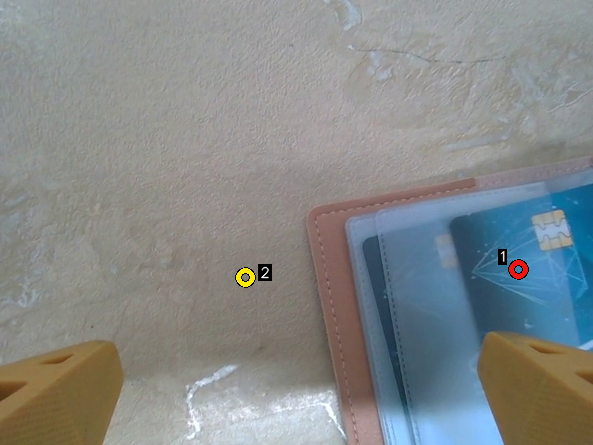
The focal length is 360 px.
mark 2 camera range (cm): 12.2
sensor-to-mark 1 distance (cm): 11.8
